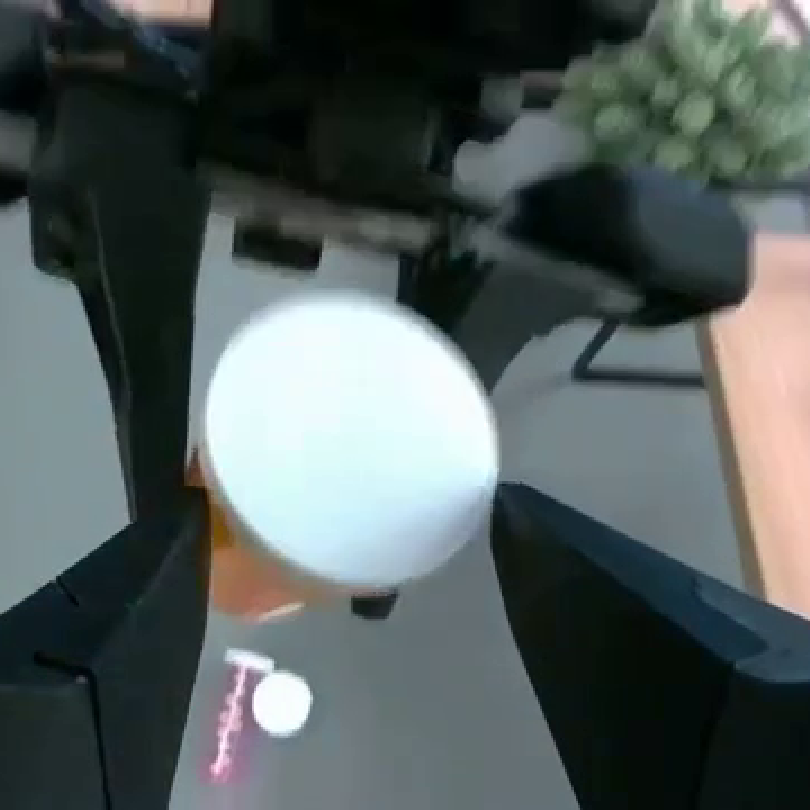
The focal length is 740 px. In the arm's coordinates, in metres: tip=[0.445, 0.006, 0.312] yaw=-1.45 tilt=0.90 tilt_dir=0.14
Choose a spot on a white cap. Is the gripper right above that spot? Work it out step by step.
White cap: at (352, 430)
Where the gripper would land: (367, 528)
Gap right in the picture ≈ -0.003 m
Gap up in the picture ≈ 0.010 m
Picture right, in the arm's axes = (cos(yaw), sin(yaw)) = (cos(-1.45), sin(-1.45)) = (0.121, -0.993)
Picture up, in the arm's axes = (-sin(yaw), cos(yaw)) = (0.993, 0.121)
Move = gap right × picture right + gap up × picture up = -0.003 × (0.121, -0.993) + 0.010 × (0.993, 0.121) = (0.010, 0.004) m
Target = tip + move = (0.445, 0.006) + (0.010, 0.004) = (0.455, 0.010) m
Length of the move = √(0.010² + 0.004²) = 0.011 m
Lined up (within 0.02 m)? 0.011 < 0.02, so yes
